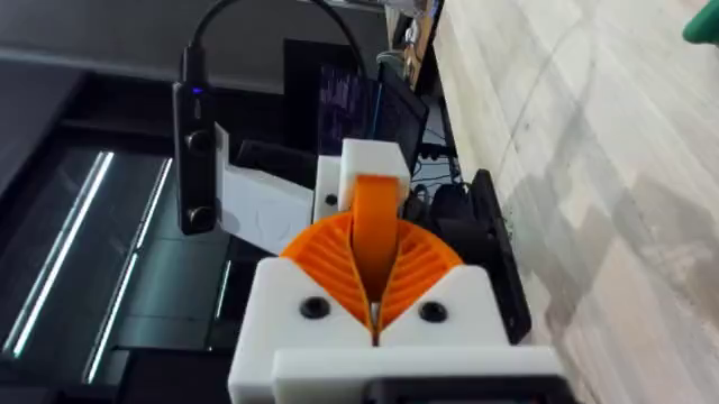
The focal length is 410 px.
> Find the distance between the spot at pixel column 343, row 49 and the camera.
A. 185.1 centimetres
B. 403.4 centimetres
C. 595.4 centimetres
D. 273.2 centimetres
A
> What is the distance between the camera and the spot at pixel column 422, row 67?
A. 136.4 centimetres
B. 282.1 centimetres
A
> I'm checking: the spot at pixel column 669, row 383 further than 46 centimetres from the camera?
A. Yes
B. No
B
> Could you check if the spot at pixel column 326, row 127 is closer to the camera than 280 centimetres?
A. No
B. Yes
B
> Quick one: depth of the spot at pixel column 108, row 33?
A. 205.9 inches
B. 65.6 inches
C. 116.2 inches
C
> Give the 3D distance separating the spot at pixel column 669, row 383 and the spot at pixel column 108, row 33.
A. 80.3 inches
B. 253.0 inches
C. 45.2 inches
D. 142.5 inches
D
